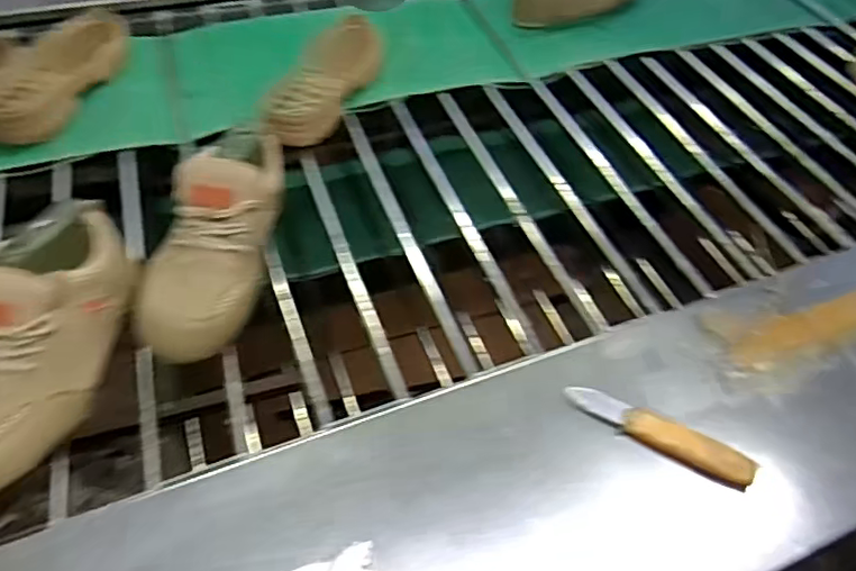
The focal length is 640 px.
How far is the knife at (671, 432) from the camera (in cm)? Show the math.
Edges: (568, 386), (755, 480)
True size across the line of sight ≈ 17.4 cm
Apparent size = √((755 − 568)² + (480 − 386)²) = 209 px
Distance = focal length × true size ÷ apparent size = 640 × 17.4 ÷ 209 = 53.3 cm
